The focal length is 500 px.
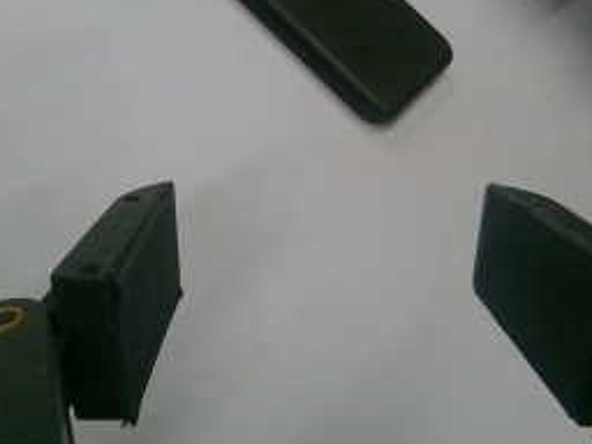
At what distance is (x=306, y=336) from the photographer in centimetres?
16.5

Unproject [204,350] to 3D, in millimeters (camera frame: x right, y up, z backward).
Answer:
(-27, -38, -150)

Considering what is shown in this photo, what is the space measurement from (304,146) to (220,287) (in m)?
0.069

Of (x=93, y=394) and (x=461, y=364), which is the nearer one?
(x=93, y=394)

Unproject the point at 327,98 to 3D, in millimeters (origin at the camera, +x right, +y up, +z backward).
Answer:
(13, 53, -215)

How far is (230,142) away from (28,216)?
73 mm

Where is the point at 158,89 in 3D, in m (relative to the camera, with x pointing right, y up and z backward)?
(-0.051, 0.049, -0.182)

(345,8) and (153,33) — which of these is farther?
(345,8)

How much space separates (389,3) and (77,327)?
0.228 metres

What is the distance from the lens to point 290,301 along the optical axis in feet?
0.551

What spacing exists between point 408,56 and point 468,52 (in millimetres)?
59

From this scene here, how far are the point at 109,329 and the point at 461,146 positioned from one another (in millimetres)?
204

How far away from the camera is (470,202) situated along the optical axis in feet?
0.737

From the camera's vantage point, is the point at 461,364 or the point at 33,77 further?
the point at 461,364

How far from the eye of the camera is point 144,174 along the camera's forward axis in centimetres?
16.5

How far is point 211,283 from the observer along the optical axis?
0.159 meters

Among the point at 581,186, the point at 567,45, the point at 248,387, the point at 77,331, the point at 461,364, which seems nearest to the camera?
the point at 77,331

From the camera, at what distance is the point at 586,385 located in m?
0.079

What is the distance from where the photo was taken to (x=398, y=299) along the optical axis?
186 millimetres

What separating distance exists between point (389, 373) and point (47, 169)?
129 millimetres

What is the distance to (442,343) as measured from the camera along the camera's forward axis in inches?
7.34

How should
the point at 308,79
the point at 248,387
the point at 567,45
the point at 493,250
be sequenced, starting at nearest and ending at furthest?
the point at 493,250 < the point at 248,387 < the point at 308,79 < the point at 567,45

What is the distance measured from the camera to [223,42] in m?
0.204
